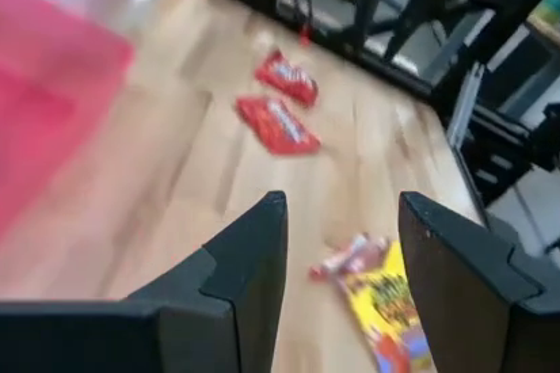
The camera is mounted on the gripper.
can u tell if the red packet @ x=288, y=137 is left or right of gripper left
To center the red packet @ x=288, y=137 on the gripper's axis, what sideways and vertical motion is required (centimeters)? left: 2.9 centimeters, down: 10.7 centimeters
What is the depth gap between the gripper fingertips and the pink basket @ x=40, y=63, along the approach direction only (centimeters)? 23.7 centimeters
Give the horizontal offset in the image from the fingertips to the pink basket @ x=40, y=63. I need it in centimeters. left: 21.5 centimeters
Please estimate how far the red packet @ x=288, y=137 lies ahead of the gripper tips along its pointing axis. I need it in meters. 0.337 meters
